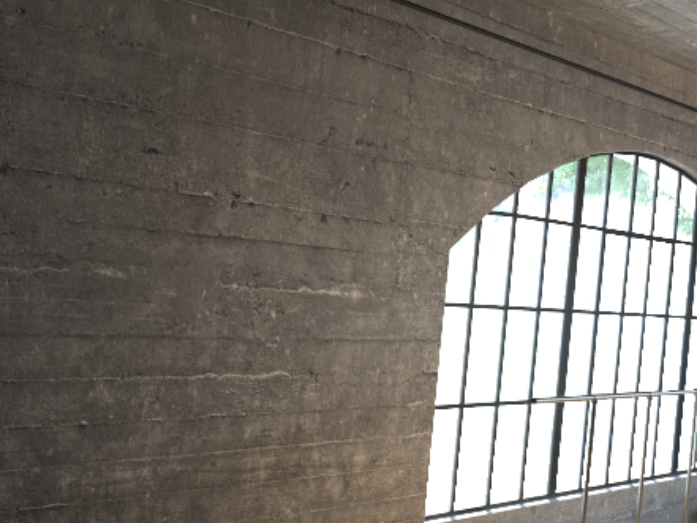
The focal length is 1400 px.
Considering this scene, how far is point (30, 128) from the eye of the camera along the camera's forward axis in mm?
3997

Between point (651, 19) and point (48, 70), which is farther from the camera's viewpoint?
point (651, 19)

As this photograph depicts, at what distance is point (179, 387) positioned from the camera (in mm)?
4585

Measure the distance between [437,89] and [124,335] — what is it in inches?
76.4

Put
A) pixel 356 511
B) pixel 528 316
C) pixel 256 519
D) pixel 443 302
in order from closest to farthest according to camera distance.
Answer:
pixel 256 519 < pixel 356 511 < pixel 443 302 < pixel 528 316

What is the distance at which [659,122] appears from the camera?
748cm

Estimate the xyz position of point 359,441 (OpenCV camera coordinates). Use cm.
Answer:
(4, 70, 544)

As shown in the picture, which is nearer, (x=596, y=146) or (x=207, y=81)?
(x=207, y=81)

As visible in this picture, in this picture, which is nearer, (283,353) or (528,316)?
(283,353)

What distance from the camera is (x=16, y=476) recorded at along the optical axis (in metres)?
4.06

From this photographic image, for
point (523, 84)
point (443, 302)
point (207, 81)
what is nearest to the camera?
point (207, 81)

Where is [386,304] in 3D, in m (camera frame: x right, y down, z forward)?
(0.15, 0.17, 5.52)

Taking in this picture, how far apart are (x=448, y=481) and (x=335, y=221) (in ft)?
51.4

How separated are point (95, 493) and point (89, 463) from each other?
10cm

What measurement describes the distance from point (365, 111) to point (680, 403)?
369 cm

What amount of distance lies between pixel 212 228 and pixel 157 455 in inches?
30.3

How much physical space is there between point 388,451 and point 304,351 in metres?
0.73

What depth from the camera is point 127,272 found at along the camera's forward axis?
4.35m

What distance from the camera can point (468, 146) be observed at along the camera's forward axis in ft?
19.4

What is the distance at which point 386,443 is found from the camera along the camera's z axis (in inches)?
220

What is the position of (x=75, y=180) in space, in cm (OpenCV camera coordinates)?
(-81, -24, 415)

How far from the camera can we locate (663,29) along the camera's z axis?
6.55 metres

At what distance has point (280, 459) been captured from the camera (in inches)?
199
